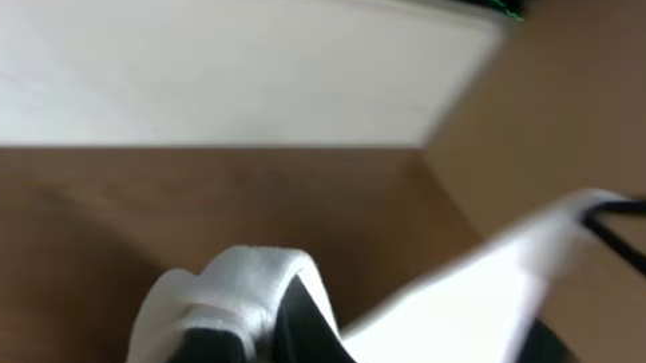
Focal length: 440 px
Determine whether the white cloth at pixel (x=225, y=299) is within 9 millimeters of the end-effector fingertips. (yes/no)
No
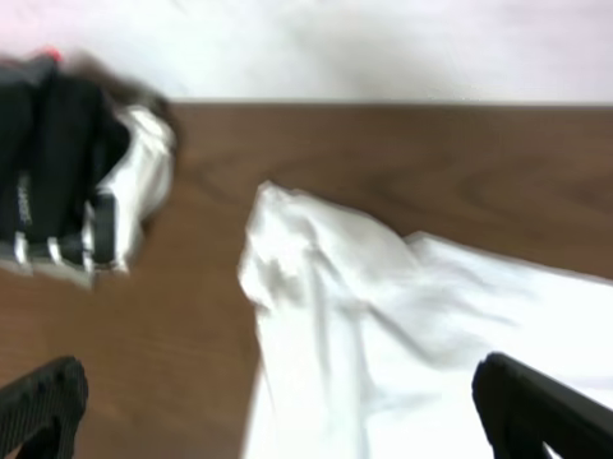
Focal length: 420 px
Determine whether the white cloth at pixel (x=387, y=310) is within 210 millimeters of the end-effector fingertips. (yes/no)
No
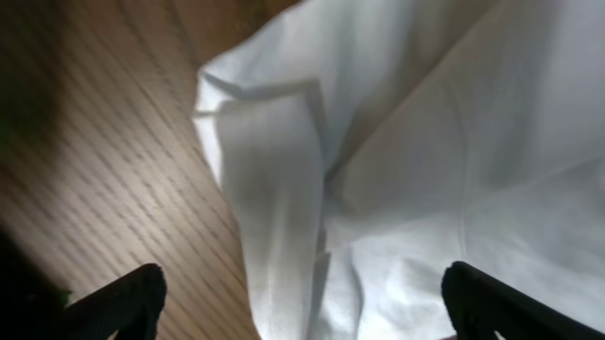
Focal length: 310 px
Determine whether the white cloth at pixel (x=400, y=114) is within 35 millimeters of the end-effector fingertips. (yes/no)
No
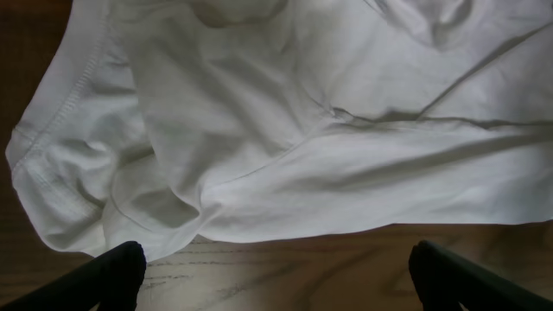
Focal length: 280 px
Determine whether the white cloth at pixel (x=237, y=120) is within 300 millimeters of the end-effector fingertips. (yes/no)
Yes
